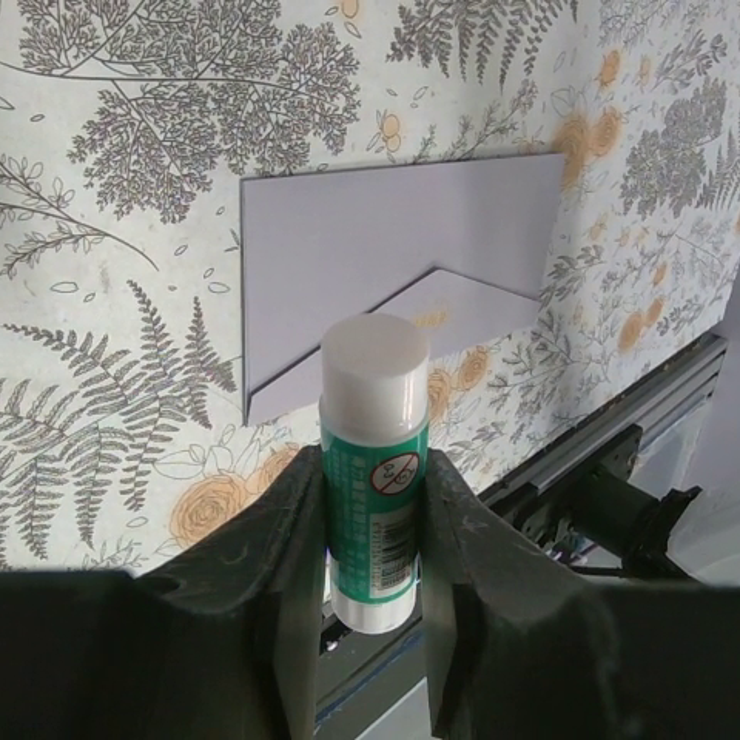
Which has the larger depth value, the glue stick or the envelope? The envelope.
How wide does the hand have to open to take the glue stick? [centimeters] 1.8 cm.
